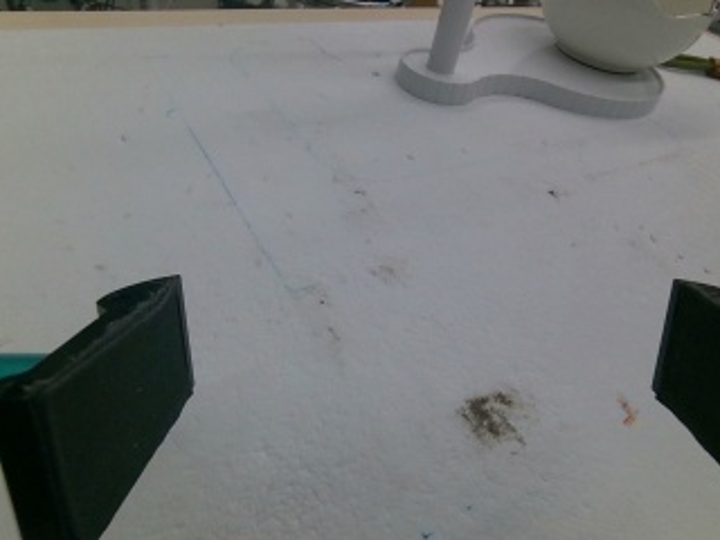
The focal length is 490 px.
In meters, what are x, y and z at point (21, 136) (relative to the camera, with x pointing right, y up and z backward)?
(-0.163, 0.064, -0.238)

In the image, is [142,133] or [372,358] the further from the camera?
[142,133]

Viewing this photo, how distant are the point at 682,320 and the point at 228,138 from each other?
234mm

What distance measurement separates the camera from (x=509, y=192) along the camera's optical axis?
0.896ft

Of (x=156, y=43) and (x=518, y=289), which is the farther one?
(x=156, y=43)

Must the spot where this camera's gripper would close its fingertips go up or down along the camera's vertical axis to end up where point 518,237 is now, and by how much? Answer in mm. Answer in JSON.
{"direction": "up", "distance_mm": 24}

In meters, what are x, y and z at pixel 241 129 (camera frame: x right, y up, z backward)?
(-0.065, 0.078, -0.273)

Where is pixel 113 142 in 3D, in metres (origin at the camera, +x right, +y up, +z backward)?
(-0.122, 0.063, -0.245)

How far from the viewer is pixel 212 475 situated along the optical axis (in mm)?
143

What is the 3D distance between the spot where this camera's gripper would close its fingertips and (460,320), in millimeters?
93

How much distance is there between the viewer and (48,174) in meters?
0.222

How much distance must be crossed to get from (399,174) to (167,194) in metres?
0.118

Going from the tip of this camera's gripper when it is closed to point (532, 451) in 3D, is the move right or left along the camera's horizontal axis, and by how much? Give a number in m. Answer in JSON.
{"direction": "right", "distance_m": 0.046}

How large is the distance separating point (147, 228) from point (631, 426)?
207 millimetres

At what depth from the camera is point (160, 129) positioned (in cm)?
26.0

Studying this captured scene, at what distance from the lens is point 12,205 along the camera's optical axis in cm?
20.5

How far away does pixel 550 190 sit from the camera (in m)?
0.281

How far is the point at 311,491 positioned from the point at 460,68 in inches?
12.14

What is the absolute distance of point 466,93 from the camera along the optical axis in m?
0.338

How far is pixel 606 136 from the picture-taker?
345 millimetres

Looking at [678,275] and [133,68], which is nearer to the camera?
[678,275]

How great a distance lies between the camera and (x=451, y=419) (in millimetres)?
168

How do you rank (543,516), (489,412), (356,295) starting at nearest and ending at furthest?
1. (543,516)
2. (489,412)
3. (356,295)

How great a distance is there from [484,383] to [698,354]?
0.103 meters

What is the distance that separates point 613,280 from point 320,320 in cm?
14.7

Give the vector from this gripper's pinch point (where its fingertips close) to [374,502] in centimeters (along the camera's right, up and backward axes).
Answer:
(-0.8, -6.2, -3.1)

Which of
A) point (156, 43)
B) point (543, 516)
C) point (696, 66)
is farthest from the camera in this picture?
point (696, 66)
